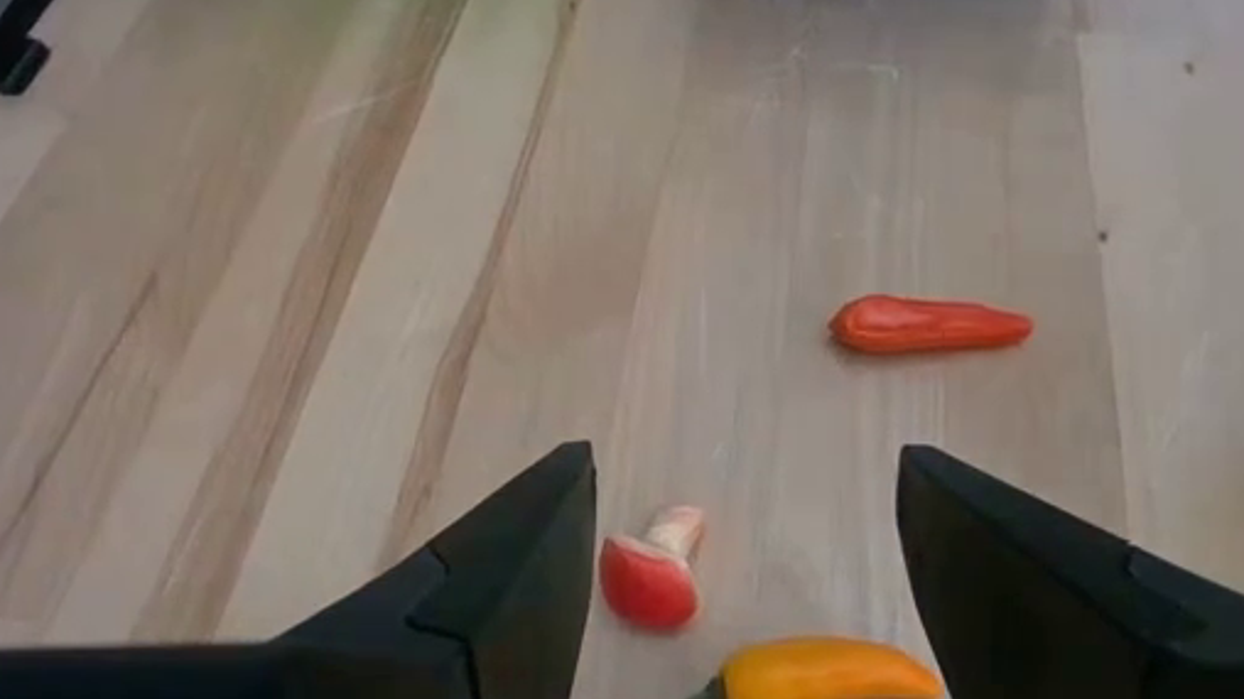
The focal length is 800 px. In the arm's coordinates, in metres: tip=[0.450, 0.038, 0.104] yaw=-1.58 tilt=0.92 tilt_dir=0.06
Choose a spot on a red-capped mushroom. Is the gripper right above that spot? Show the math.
Red-capped mushroom: at (646, 562)
Where the gripper would land: (751, 640)
Error right in the picture ≈ -0.024 m
Error up in the picture ≈ 0.014 m
Picture right, in the arm's axes = (cos(yaw), sin(yaw)) = (cos(-1.58), sin(-1.58)) = (-0.009, -1.000)
Picture up, in the arm's axes = (-sin(yaw), cos(yaw)) = (1.000, -0.009)
Move = error right * picture right + error up * picture up = -0.024 * (-0.009, -1.000) + 0.014 * (1.000, -0.009) = (0.014, 0.024) m
Target = tip + move = (0.450, 0.038) + (0.014, 0.024) = (0.464, 0.062) m
Length of the move = sqrt(0.014^2 + 0.024^2) = 0.028 m
Lined up (within 0.02 m)? 0.028 >= 0.02, so no
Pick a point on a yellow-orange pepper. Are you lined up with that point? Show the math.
Yellow-orange pepper: at (793, 675)
Where the gripper would land: (751, 640)
Error right in the picture ≈ 0.009 m
Error up in the picture ≈ -0.010 m
Picture right, in the arm's axes = (cos(yaw), sin(yaw)) = (cos(-1.58), sin(-1.58)) = (-0.009, -1.000)
Picture up, in the arm's axes = (-sin(yaw), cos(yaw)) = (1.000, -0.009)
Move = error right * picture right + error up * picture up = 0.009 * (-0.009, -1.000) + (-0.010) * (1.000, -0.009) = (-0.010, -0.009) m
Target = tip + move = (0.450, 0.038) + (-0.010, -0.009) = (0.440, 0.029) m
Length of the move = sqrt((-0.010)^2 + (-0.009)^2) = 0.013 m
Lined up (within 0.02 m)? 0.013 < 0.02, so yes
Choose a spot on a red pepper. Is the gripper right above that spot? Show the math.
Red pepper: at (884, 324)
Where the gripper would land: (751, 640)
Error right in the picture ≈ 0.041 m
Error up in the picture ≈ 0.082 m
Picture right, in the arm's axes = (cos(yaw), sin(yaw)) = (cos(-1.58), sin(-1.58)) = (-0.009, -1.000)
Picture up, in the arm's axes = (-sin(yaw), cos(yaw)) = (1.000, -0.009)
Move = error right * picture right + error up * picture up = 0.041 * (-0.009, -1.000) + 0.082 * (1.000, -0.009) = (0.082, -0.042) m
Target = tip + move = (0.450, 0.038) + (0.082, -0.042) = (0.532, -0.004) m
Length of the move = sqrt(0.082^2 + (-0.042)^2) = 0.092 m
Lined up (within 0.02 m)? 0.092 >= 0.02, so no
